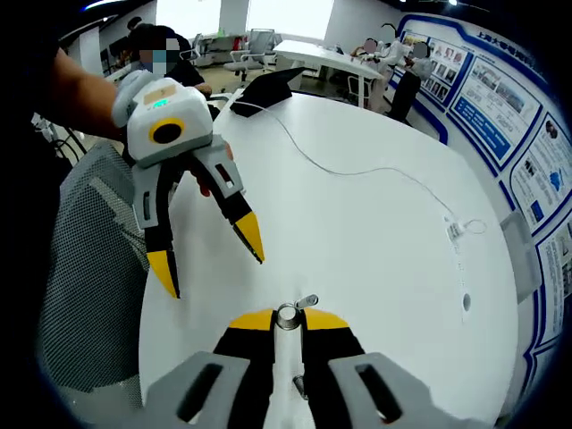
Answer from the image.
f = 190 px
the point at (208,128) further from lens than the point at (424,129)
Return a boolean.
False
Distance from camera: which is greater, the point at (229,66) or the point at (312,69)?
point at (312,69)
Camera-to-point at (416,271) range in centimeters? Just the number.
26.8
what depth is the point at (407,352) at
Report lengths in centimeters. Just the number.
19.2
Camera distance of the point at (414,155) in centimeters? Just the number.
47.2
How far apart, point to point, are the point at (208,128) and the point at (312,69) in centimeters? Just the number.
460.0
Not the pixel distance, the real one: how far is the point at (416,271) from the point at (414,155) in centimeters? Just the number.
39.4
